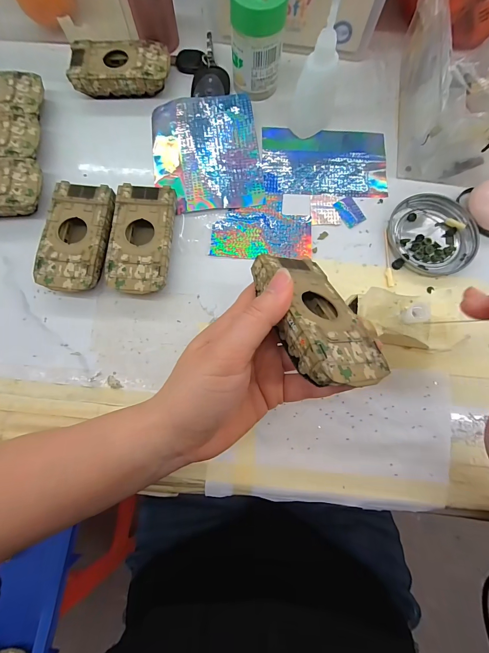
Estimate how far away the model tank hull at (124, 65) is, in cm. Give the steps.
Edge pixels: (66, 70), (170, 68)
Actual size: about 10.5 cm
Size in the image = sqrt((170 - 66)^2 + (70 - 68)^2) = 104 px
Focal length: about 310 px
Distance = focal length * actual size / size in the image = 310 * 10.5 / 104 = 31.3 cm
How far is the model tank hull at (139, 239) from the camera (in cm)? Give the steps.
Edge pixels: (147, 186), (133, 294)
Actual size: about 9.7 cm
Size in the image = sqrt((147 - 133)^2 + (294 - 186)^2) = 109 px
Distance = focal length * actual size / size in the image = 310 * 9.7 / 109 = 27.6 cm
